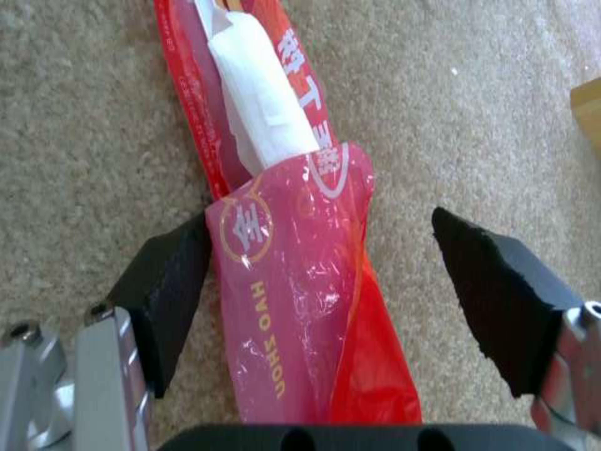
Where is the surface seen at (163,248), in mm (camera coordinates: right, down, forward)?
(-43, 6, 95)

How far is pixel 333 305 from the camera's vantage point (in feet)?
0.36

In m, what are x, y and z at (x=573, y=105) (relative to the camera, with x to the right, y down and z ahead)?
(0.344, -0.111, 0.385)

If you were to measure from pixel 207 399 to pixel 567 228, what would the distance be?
1.307ft

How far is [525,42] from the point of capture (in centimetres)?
33.1

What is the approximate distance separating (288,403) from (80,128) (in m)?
0.10

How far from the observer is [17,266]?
98mm

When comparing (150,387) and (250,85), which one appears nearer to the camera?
(150,387)

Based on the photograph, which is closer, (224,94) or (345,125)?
(224,94)

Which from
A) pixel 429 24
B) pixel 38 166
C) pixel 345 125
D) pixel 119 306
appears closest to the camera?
pixel 119 306

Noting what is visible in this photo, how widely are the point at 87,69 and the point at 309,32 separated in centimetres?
11.2

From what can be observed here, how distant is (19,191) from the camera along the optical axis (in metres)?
0.10

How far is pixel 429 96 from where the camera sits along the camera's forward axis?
22.8 centimetres

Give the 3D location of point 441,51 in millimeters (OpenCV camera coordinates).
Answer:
(111, -102, 243)

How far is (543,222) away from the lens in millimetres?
305

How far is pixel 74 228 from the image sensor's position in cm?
10.6

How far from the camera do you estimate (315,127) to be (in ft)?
0.43

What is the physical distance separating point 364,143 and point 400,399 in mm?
112

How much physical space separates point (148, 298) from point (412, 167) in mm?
181

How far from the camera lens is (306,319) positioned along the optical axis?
108 millimetres

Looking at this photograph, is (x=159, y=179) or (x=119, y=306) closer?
(x=119, y=306)

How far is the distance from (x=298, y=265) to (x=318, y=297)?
1.1 centimetres

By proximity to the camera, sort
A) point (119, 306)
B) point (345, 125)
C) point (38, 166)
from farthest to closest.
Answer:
point (345, 125), point (38, 166), point (119, 306)
